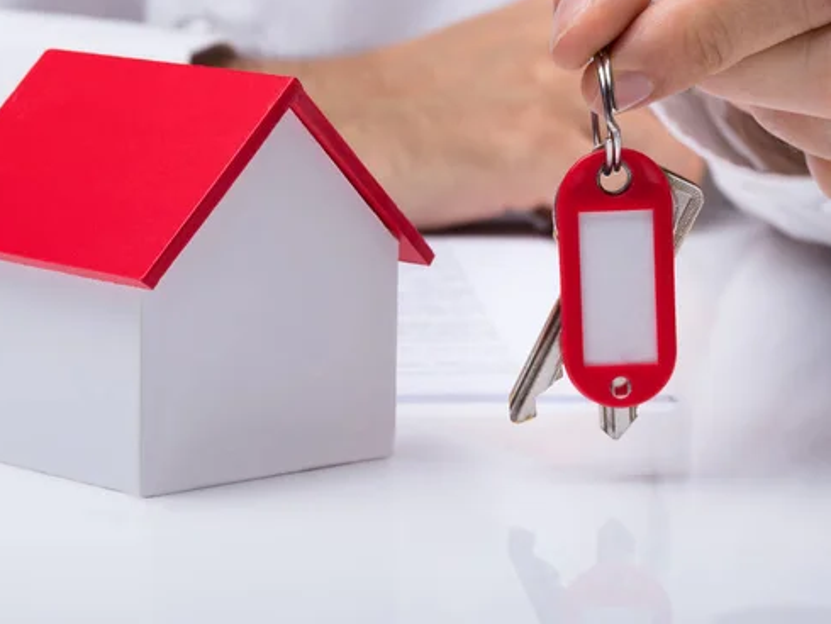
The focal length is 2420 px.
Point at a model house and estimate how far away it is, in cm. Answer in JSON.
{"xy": [161, 280], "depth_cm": 47.1}
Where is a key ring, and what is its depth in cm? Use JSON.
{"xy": [609, 117], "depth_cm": 46.9}
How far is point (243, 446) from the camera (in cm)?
49.3
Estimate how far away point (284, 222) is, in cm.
48.9
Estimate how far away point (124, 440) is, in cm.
48.1
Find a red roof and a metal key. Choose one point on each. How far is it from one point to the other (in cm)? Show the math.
Red roof: at (124, 168), depth ≈ 48.7 cm
Metal key: at (550, 333), depth ≈ 48.6 cm
Offset across the image ≈ 9.2 cm
Depth offset = 48.7 - 48.6 = 0.1 cm
Total distance = √(offset across the image² + depth offset²) = √(9.2² + 0.1²) = 9.2 cm
